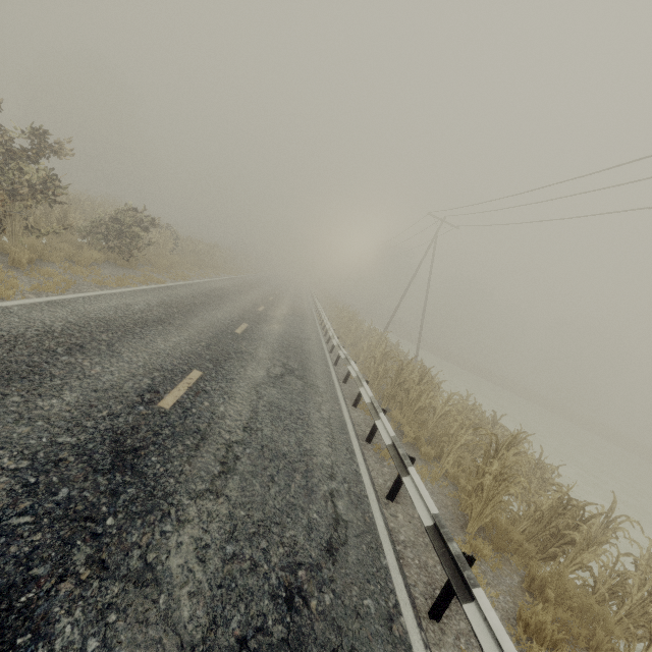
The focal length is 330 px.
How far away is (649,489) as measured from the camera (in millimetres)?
24312

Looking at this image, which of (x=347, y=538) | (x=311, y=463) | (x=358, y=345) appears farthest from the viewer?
(x=358, y=345)

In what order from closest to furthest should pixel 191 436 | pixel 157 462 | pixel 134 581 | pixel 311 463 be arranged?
pixel 134 581, pixel 157 462, pixel 191 436, pixel 311 463

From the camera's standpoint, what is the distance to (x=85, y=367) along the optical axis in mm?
5031

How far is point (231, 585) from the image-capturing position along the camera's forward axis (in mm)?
2900

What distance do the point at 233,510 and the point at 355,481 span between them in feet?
8.24

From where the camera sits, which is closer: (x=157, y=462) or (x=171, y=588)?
(x=171, y=588)

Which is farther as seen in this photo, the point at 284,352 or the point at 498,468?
the point at 284,352

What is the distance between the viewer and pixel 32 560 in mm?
2391

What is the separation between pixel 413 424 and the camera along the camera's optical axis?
9.62m

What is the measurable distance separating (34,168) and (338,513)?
11751mm

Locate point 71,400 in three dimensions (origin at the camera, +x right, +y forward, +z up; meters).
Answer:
(-3.26, 4.19, -0.96)

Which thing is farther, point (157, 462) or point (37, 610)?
point (157, 462)

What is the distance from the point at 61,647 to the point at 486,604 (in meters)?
3.34

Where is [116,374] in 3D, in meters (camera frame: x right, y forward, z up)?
(-3.35, 5.22, -0.78)

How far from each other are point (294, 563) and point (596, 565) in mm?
9449

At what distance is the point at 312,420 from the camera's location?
7.04m

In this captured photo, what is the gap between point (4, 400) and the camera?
3.71m
